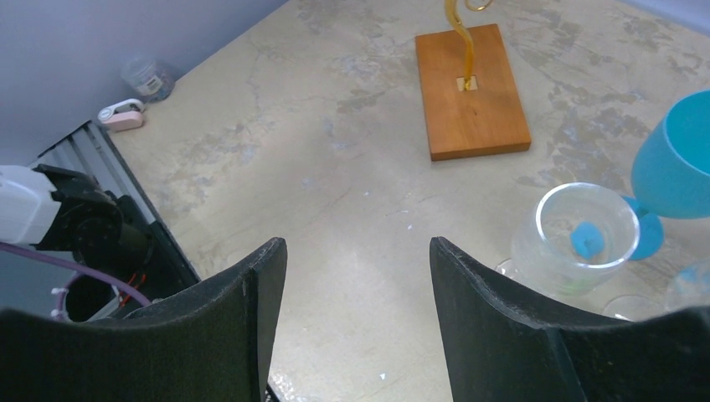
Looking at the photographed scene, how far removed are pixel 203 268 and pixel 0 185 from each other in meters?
0.209

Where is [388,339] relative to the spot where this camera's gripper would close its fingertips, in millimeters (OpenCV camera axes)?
(29, 124, 232)

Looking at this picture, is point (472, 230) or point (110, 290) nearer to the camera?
point (472, 230)

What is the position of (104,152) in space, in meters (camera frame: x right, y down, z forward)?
(-0.410, -0.086, 0.573)

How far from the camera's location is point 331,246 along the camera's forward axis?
0.438 meters

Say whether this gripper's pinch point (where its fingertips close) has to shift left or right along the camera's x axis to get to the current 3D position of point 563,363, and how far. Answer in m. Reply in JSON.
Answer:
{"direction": "right", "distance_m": 0.032}

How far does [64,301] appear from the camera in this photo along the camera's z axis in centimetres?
45.7

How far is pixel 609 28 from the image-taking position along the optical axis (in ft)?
1.674

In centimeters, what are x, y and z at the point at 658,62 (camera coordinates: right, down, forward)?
(39.0, -19.0, 47.2)

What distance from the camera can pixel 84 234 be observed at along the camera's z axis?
1.168ft

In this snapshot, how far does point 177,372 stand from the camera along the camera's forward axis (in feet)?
0.202

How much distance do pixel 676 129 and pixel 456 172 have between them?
0.214 metres

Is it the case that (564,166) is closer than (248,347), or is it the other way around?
(248,347)

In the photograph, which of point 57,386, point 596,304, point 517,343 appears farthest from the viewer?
point 596,304

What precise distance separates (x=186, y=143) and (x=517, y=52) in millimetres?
510

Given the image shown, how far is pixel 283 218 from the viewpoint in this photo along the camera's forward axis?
46.7 centimetres

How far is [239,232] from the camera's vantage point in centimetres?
47.0

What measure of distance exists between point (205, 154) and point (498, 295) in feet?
1.748

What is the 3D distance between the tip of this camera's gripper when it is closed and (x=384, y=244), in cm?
28.1

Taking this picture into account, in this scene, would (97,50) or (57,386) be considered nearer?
(57,386)

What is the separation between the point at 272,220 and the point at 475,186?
257 millimetres

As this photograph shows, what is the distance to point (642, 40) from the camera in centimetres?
49.2

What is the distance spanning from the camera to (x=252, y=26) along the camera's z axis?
0.684 m

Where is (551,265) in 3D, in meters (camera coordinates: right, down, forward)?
(0.123, 0.038, 0.234)

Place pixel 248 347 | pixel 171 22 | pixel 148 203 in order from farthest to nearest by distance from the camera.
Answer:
pixel 171 22, pixel 148 203, pixel 248 347

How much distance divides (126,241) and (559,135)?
21.05 inches

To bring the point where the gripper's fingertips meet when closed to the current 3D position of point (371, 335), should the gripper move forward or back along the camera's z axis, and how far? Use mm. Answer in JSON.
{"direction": "forward", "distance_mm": 237}
